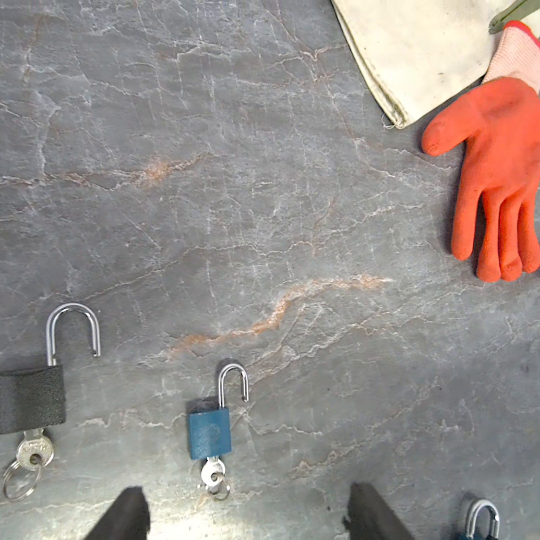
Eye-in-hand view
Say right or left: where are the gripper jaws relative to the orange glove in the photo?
Left.
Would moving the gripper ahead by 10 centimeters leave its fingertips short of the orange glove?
Yes.
